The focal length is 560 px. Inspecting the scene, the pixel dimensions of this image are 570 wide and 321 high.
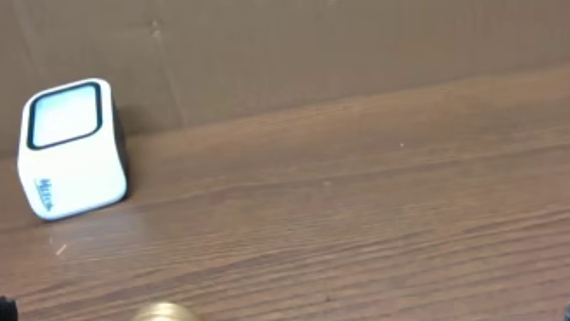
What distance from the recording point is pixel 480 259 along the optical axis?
374mm

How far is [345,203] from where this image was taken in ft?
1.511

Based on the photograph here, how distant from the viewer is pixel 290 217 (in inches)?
18.08

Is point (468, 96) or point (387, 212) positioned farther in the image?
point (468, 96)

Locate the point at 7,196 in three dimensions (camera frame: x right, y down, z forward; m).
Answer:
(-0.294, 0.038, 0.596)

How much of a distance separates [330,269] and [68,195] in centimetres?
26.8

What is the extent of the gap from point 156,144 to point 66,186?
13.7cm

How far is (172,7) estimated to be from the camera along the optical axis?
0.604m

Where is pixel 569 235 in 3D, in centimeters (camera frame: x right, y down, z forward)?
(18.9, 4.9, 37.7)

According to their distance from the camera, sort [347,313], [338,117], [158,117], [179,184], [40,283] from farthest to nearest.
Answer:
[158,117] → [338,117] → [179,184] → [40,283] → [347,313]

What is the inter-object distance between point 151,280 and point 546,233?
0.282m

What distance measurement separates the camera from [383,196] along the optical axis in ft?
1.508

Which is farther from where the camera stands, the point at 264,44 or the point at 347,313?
the point at 264,44

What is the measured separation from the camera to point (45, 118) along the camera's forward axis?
21.54 inches

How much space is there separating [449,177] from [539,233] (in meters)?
0.095

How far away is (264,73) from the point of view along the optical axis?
0.636 metres

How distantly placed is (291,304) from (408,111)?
0.283 metres

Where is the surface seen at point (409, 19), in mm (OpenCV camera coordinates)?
(135, -152, 601)

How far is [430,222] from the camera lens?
0.419 metres

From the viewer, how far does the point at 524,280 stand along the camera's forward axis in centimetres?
35.1

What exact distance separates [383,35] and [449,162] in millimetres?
189

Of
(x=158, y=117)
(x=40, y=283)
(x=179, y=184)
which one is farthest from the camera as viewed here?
(x=158, y=117)

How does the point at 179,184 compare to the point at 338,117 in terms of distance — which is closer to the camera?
the point at 179,184
